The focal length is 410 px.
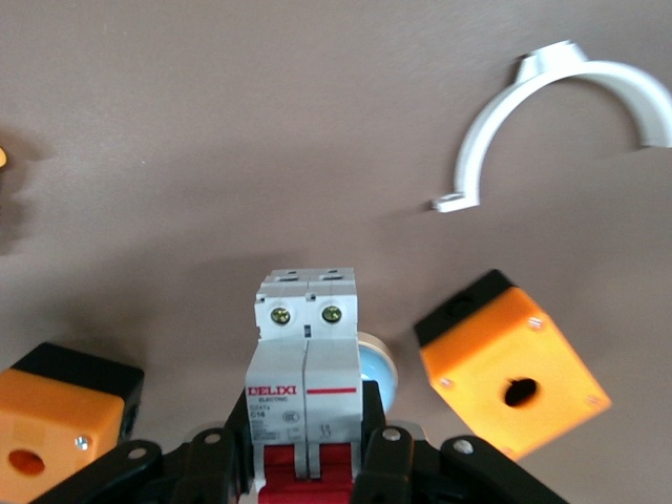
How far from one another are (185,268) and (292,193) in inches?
3.50

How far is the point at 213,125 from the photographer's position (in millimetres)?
239

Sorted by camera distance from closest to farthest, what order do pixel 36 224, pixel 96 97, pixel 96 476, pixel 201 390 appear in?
pixel 96 476, pixel 96 97, pixel 36 224, pixel 201 390

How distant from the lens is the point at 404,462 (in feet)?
0.337

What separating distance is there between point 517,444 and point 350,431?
0.158 metres

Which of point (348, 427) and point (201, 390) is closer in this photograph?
point (348, 427)

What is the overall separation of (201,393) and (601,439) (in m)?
0.313

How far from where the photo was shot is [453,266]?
268 mm

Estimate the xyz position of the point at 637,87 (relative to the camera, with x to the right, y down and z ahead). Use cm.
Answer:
(16.1, -8.9, 21.7)

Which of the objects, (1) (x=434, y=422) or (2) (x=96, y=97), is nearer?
(2) (x=96, y=97)

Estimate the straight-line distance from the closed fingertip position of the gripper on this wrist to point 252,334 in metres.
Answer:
0.132

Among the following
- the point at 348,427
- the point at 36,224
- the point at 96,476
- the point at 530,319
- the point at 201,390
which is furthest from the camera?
the point at 201,390

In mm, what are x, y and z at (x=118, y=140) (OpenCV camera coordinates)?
(-132, -68, 242)

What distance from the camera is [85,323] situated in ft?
0.936

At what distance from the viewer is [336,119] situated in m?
0.237

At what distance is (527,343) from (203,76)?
0.232m

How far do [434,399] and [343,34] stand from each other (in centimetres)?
25.3

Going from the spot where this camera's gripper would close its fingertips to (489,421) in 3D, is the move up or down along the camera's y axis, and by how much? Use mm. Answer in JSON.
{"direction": "down", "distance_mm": 37}

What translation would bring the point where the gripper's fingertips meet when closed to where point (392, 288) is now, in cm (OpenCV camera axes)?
(4.7, -3.7, 11.0)

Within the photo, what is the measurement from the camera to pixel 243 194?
0.253m

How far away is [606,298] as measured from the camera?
0.276 metres

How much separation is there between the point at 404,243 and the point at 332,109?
0.094 m

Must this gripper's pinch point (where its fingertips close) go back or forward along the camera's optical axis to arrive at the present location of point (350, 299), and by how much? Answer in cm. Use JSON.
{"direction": "back", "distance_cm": 1.8}

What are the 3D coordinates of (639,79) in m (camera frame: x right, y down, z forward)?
(0.159, -0.092, 0.212)

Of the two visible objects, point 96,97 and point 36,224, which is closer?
point 96,97

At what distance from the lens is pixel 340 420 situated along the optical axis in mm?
130

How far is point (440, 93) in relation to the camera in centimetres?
23.2
